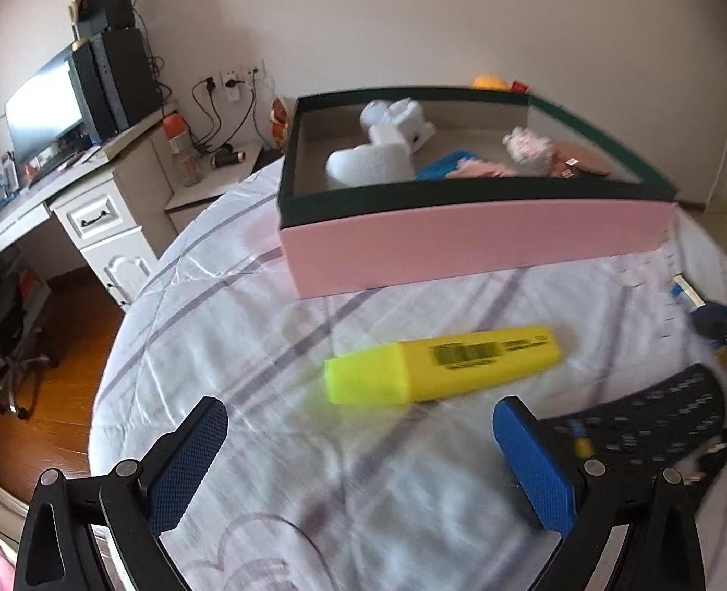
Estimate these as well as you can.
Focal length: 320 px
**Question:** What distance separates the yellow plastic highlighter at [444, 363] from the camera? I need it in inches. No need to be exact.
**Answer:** Close to 5 inches.

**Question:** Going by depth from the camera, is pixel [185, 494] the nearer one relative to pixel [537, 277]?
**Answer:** Yes.

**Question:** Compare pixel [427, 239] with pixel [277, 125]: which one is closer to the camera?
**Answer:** Pixel [427, 239] is nearer the lens.

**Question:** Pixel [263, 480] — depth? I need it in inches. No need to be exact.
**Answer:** Roughly 4 inches from the viewpoint.

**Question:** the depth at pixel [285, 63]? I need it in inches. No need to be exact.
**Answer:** About 36 inches from the camera.

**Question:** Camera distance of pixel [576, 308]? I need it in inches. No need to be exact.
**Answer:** 6 inches.

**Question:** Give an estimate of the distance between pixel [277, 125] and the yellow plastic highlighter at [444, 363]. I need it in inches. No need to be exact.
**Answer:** About 45 inches apart.

